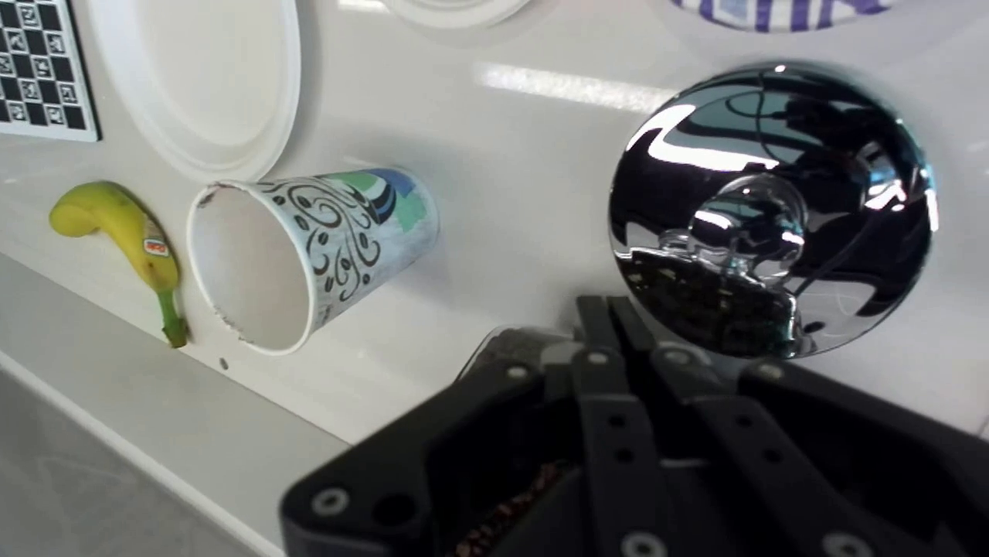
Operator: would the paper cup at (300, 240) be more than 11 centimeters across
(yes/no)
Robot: no
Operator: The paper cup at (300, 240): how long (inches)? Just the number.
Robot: 4.6
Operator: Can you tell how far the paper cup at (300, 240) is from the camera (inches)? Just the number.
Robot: 9.7
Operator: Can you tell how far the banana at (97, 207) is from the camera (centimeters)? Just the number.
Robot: 49.6
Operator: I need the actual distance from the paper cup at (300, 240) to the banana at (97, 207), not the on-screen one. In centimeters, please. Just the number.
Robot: 36.7
